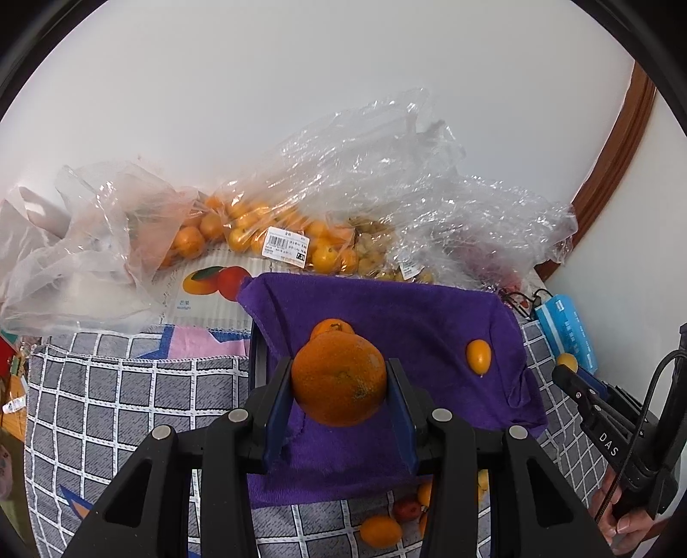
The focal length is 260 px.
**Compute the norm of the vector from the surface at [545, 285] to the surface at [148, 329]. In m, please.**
~0.834 m

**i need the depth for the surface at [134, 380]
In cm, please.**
Estimated at 18.4 cm.

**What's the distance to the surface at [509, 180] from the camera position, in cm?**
37.5 cm, roughly.

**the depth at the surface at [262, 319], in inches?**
Looks like 8.9 in.

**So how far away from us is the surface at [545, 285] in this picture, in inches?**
Depth: 22.0 in.

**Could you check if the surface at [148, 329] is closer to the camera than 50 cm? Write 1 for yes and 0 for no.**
1

